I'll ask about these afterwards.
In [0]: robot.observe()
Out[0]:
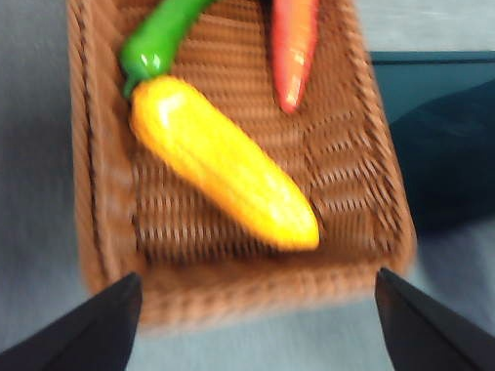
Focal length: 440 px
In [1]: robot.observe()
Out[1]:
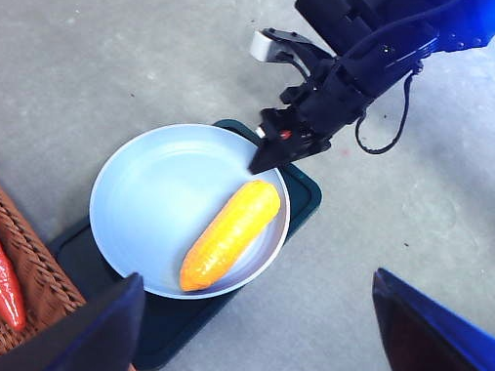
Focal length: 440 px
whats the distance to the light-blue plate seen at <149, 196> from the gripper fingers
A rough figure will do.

That's about 388 mm.

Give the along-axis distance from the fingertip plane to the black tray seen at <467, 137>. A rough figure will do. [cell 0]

Close to 305 mm.

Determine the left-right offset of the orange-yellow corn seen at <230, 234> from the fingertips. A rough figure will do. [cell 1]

Looks like 31 mm left.

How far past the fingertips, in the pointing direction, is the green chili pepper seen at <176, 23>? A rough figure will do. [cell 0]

The green chili pepper seen at <176, 23> is 213 mm ahead.

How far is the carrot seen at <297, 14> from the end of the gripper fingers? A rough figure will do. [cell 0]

About 255 mm.

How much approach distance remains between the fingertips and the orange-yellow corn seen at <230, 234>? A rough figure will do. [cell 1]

289 mm forward.

